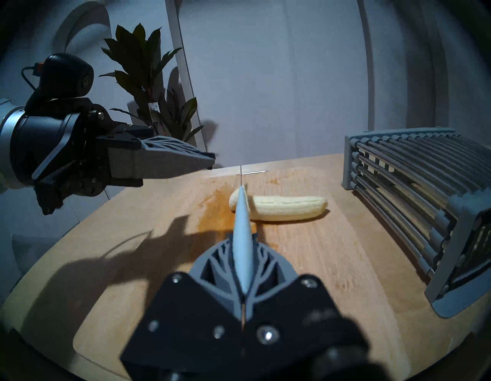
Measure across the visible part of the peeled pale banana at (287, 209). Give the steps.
Actual size ≈ 2.8 cm
Edge pixels: (287, 197), (287, 220)
Apparent size = 220 - 197 = 23 px
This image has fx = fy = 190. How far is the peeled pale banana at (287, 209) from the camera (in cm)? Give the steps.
Depth = focal length * actual size / apparent size = 190 * 2.8 / 23 = 23.1 cm
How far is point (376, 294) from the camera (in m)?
0.123
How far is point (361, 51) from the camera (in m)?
1.056
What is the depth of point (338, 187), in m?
0.313
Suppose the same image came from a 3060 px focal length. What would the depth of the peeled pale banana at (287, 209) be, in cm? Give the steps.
Depth = focal length * actual size / apparent size = 3060 * 2.8 / 23 = 372.5 cm
